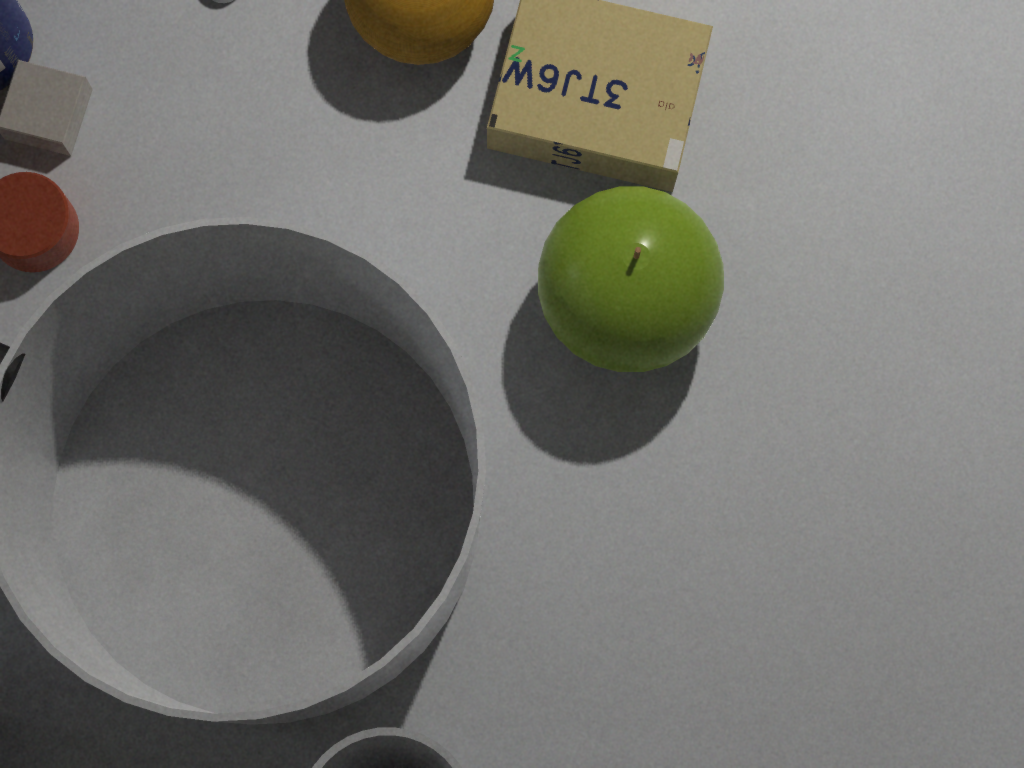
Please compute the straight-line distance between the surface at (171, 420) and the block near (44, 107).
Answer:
The 3D distance between the surface at (171, 420) and the block near (44, 107) comes to 16 cm.
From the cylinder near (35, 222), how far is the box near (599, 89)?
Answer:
The segment joining the cylinder near (35, 222) and the box near (599, 89) has a length of 26 cm.
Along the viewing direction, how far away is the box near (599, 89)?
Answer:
In this image, the depth of the box near (599, 89) is roughly 89 cm.
